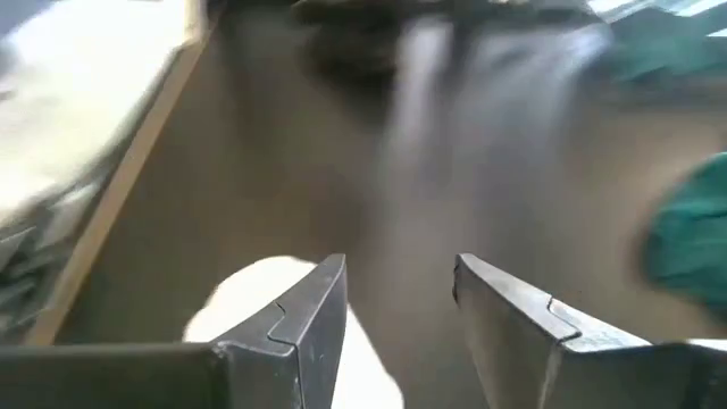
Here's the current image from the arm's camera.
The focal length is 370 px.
Prompt: Determine whether the teal towel at pixel <685, 260> is within 400 millimetres of the end-effector fingertips.
Response: yes

